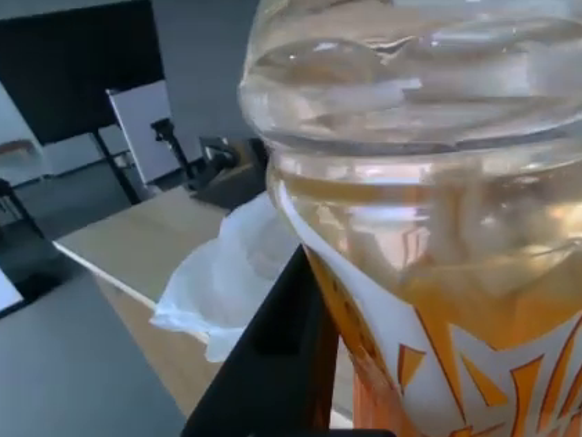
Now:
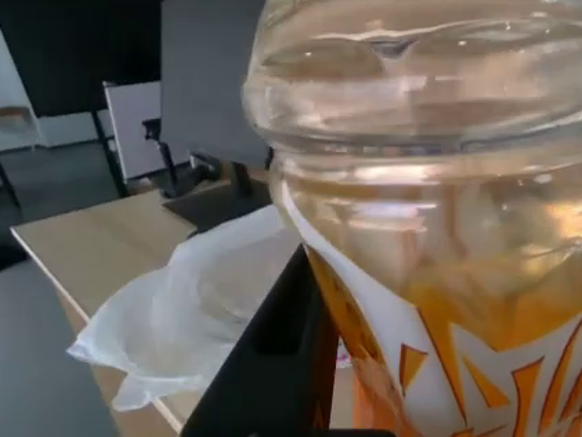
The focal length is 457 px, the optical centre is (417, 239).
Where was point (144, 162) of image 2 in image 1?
[158, 166]
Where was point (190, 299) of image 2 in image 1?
[245, 265]
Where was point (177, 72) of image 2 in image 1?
[181, 70]
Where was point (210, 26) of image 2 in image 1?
[208, 8]
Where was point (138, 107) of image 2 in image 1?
[145, 110]
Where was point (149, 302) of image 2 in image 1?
[210, 270]
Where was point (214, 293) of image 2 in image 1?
[266, 259]
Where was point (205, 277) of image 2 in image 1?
[254, 244]
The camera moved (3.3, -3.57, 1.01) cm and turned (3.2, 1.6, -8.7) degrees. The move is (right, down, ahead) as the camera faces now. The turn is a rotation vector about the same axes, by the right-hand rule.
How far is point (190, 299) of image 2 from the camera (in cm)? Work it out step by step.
Same point in image 1: (245, 265)
Lens distortion: small
Without the rotation = (245, 265) rotated by (-3.2, -1.6, 8.7) degrees = (226, 263)
Shift in x = 226 - 190 = 36 px
Pixels from centre = 226 - 417 = -191 px
Depth = (focal length × move right - pixels from centre × move ahead) / shift = (457 × 3.3 - (-191) × 1.01) / 36 = (1508.1 - (-192.91)) / 36 = 1701.01 / 36 = 47.3 cm
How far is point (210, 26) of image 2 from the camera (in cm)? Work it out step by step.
Same point in image 1: (208, 8)
Lens distortion: small
Without the rotation = (208, 8) rotated by (-3.2, -1.6, 8.7) degrees = (234, 8)
Shift in x = 234 - 210 = 24 px
Pixels from centre = 234 - 417 = -183 px
Depth = (focal length × move right - pixels from centre × move ahead) / shift = (457 × 3.3 - (-183) × 1.01) / 24 = (1508.1 - (-184.83)) / 24 = 1692.93 / 24 = 70.5 cm
